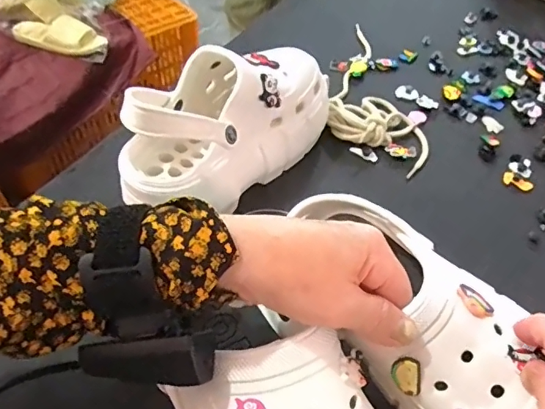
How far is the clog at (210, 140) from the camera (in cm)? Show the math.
Edge pixels: (120, 120), (327, 120)
Physical size ~ 19.5 cm
Size in the image = 327 - 120 = 207 px
Focal length ~ 490 px
Depth = focal length * physical size / size in the image = 490 * 19.5 / 207 = 46.2 cm
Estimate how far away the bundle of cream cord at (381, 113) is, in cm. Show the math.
Edge pixels: (355, 29), (429, 152)
Physical size ~ 18.1 cm
Size in the image = sqrt((429 - 355)**2 + (152 - 29)**2) = 144 px
Depth = focal length * physical size / size in the image = 490 * 18.1 / 144 = 61.6 cm
